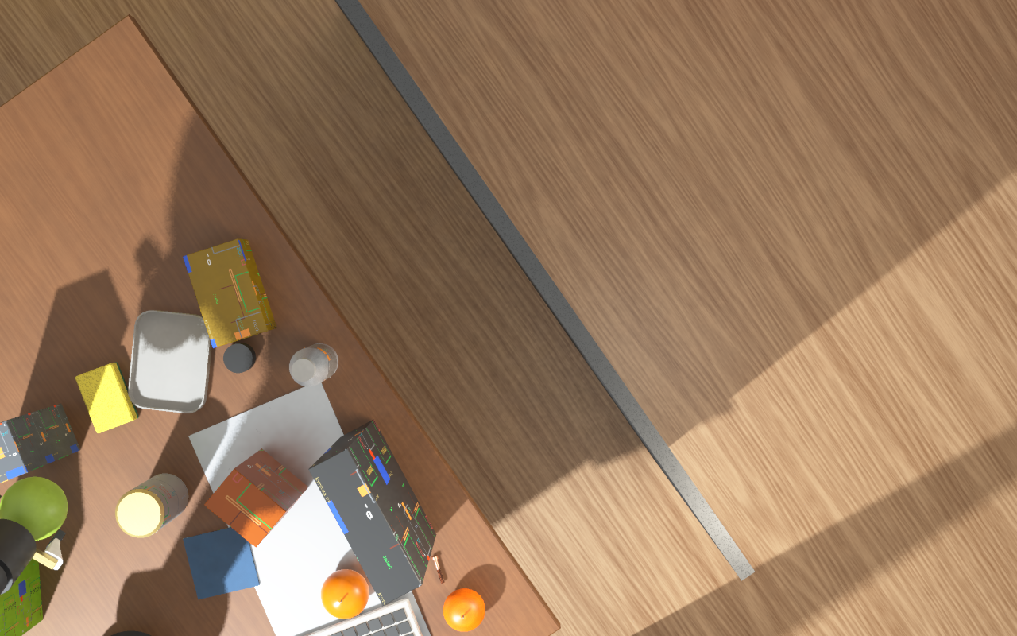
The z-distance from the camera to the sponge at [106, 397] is 1.62 m.
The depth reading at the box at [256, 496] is 1.49 m.
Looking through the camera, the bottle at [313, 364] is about 1.51 m away.
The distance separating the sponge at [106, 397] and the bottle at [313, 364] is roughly 0.33 m.
